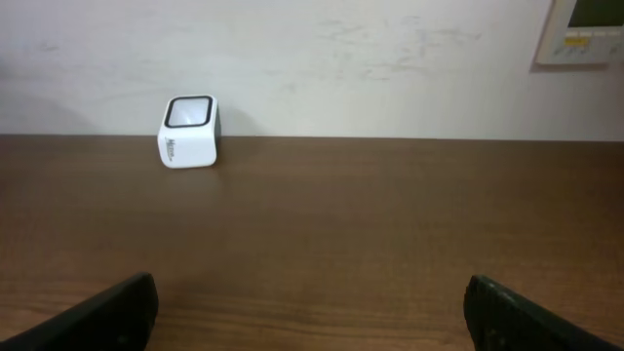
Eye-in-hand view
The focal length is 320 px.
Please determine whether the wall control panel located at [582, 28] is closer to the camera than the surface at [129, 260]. nope
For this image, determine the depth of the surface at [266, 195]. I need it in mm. 451 millimetres
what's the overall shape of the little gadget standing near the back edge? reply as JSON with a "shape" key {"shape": "rounded cube"}
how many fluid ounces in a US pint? 16 fluid ounces
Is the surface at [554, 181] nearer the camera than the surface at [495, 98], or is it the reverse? the surface at [554, 181]
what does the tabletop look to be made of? Wood or wood-look laminate
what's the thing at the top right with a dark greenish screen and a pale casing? It looks like a wall-mounted control panel with a display.
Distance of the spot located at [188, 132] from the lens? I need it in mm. 502 millimetres
